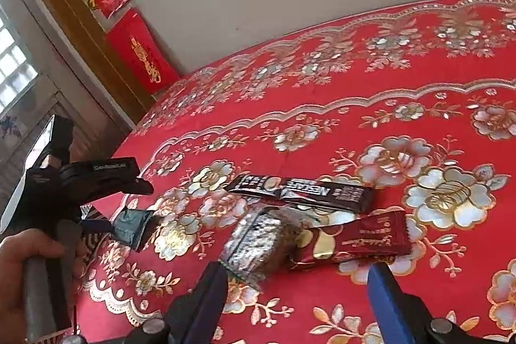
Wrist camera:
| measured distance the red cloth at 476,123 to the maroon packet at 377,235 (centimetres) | 13.1 |
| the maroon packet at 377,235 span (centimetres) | 7.4 |
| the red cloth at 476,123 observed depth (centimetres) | 21.2 |
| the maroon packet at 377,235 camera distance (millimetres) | 186 |
